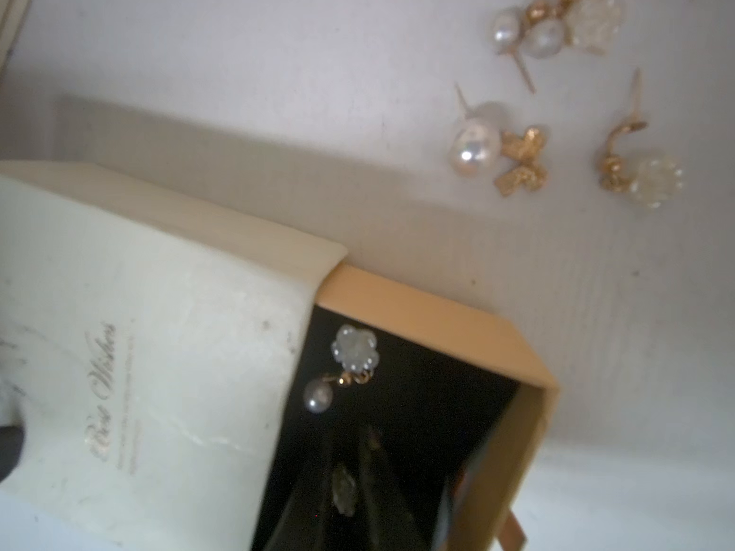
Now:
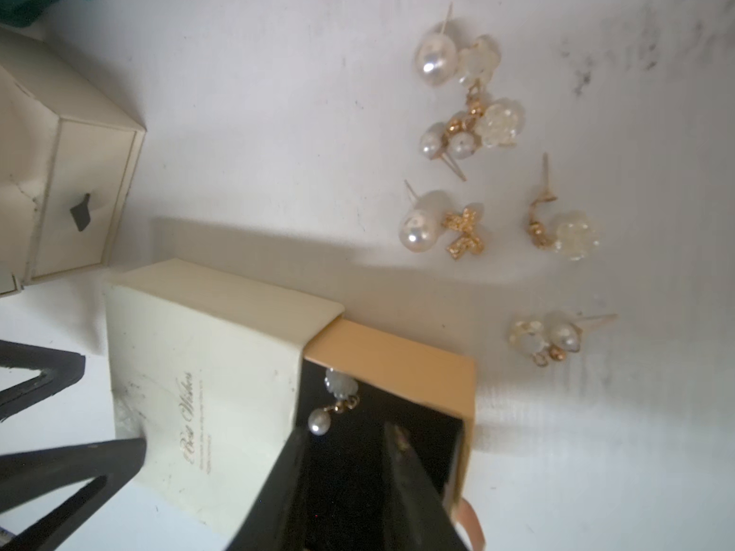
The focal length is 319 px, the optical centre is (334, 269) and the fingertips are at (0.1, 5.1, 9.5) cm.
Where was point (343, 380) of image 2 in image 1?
[359, 349]
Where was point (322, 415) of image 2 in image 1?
[322, 387]
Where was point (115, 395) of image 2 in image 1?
out of view
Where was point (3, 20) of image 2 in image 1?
out of view
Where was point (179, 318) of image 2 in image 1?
[100, 234]
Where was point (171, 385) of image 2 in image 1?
[75, 343]
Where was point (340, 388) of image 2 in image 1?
[353, 359]
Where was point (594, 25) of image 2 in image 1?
out of view
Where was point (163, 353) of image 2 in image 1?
[65, 292]
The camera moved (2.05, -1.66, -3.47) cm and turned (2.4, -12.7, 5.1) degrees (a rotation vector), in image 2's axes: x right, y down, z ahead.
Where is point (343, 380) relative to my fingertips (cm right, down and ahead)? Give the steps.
Same point in image 1: (359, 349)
Lens distortion: small
Corrected for the turn = (359, 349) rotated by (-2.4, 12.7, -5.1) degrees = (442, 362)
Shift in x = 442 - 343 = 99 px
Pixels from centre = 442 - 334 = 108 px
Depth = (focal length * move right - pixels from centre * move ahead) / shift = (319 * 2.05 - 108 * (-3.47)) / 99 = (653.95 - (-374.76)) / 99 = 1028.71 / 99 = 10.4 cm
Right of the camera: about 0.3 cm
Down from the camera: about 3.4 cm
From the fingertips = (right, down, depth) - fingertips = (0.3, 3.4, 10.4) - (0.1, 5.1, 9.5) = (0.2, -1.7, 0.9) cm
Is that point where the fingertips would close? no
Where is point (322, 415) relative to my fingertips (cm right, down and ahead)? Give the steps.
Same point in image 1: (322, 387)
Lens distortion: small
Corrected for the turn = (322, 387) rotated by (-2.4, 12.7, -5.1) degrees = (405, 402)
Shift in x = 405 - 322 = 83 px
Pixels from centre = 405 - 334 = 71 px
Depth = (focal length * move right - pixels from centre * move ahead) / shift = (319 * 2.05 - 71 * (-3.47)) / 83 = (653.95 - (-246.37)) / 83 = 900.32 / 83 = 10.8 cm
Right of the camera: about -0.4 cm
Down from the camera: about 4.6 cm
From the fingertips = (right, down, depth) - fingertips = (-0.4, 4.6, 10.8) - (0.1, 5.1, 9.5) = (-0.5, -0.5, 1.3) cm
Is that point where the fingertips would close? maybe
